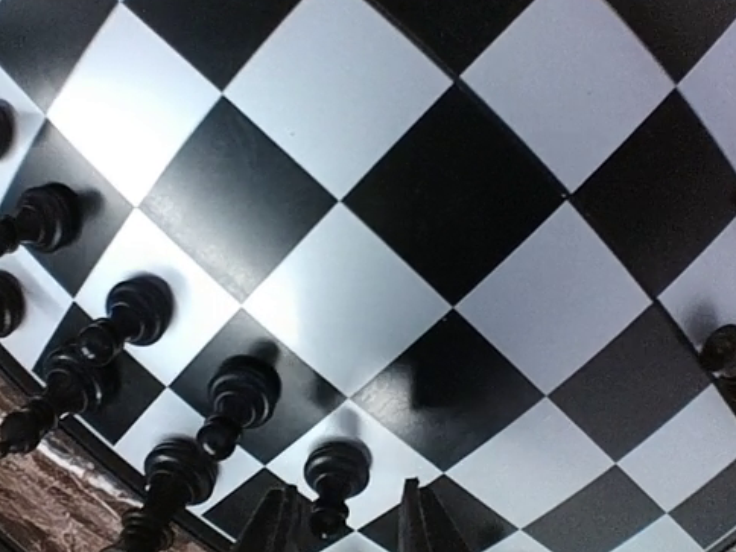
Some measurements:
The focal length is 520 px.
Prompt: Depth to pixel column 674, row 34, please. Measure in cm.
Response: 8.3 centimetres

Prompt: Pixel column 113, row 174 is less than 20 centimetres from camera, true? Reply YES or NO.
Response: YES

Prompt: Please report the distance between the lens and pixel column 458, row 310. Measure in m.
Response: 0.106 metres

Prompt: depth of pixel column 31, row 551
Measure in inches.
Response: 7.2 inches

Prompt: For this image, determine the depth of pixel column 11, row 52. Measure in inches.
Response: 3.7 inches

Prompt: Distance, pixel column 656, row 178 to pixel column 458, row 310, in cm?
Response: 4.9 centimetres

